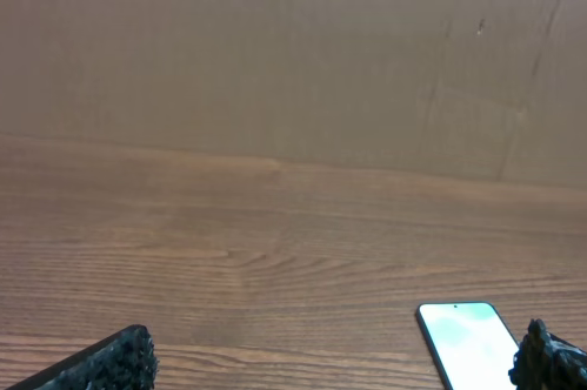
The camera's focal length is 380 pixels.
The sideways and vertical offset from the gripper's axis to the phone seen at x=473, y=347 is 10.8 cm to the right and 16.5 cm down.
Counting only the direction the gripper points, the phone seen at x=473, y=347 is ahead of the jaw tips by 16.2 cm.
